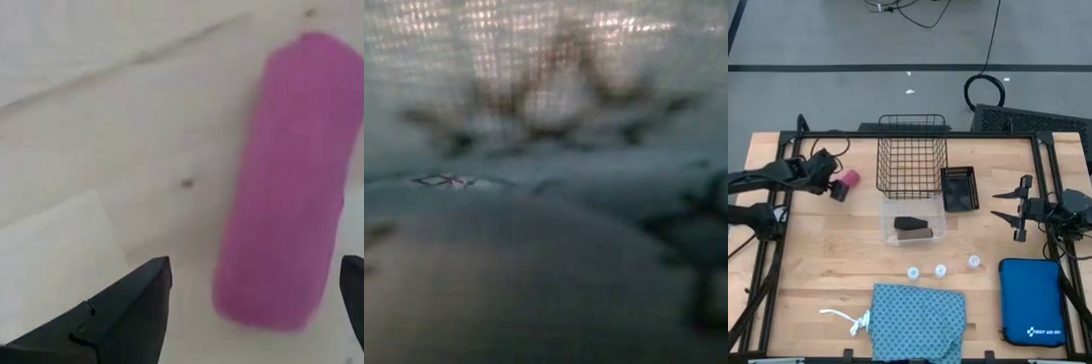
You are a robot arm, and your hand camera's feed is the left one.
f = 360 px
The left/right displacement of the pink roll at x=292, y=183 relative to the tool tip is 2 cm right.
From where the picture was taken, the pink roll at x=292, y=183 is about 15 cm away.
